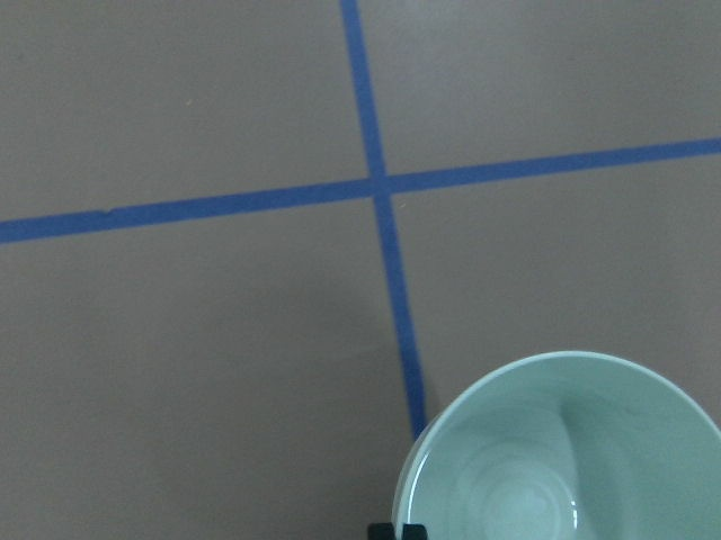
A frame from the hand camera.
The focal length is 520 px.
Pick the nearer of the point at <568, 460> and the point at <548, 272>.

point at <568, 460>

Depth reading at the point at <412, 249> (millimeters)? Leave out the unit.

268

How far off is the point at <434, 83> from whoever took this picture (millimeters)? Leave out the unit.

285

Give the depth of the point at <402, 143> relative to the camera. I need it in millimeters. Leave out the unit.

276

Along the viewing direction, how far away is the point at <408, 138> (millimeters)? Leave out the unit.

277

